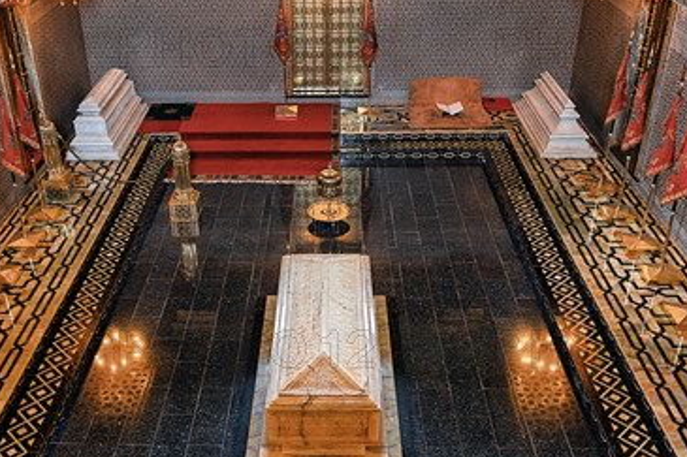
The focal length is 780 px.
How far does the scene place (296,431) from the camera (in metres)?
4.43

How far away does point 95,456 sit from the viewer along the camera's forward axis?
4.57 m

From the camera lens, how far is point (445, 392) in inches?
204

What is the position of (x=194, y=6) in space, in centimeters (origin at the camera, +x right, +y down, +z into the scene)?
(-181, -270, 941)

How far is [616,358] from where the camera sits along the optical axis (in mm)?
5502

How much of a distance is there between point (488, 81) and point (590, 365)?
210 inches

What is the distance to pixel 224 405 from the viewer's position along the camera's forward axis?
4998 millimetres

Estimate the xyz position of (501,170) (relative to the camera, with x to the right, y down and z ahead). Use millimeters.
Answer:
(1667, -614, 8331)

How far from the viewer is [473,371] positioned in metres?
5.38

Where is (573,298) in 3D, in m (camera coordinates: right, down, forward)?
(1.80, 0.55, 6.17)

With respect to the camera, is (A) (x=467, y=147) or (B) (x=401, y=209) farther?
(A) (x=467, y=147)

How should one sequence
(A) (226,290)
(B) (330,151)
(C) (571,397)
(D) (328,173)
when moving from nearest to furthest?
(C) (571,397)
(A) (226,290)
(D) (328,173)
(B) (330,151)

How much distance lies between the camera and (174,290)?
20.3ft

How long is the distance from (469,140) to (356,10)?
216 cm

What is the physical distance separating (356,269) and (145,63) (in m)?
5.41

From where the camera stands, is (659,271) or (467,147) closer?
(659,271)

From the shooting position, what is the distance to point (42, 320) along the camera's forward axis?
18.9 feet

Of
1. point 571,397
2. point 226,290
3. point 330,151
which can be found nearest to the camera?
point 571,397

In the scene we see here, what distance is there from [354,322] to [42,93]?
4975 mm

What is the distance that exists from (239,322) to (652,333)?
3.03m

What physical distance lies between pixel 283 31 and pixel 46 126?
3109mm

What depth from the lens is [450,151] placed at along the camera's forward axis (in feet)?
28.8
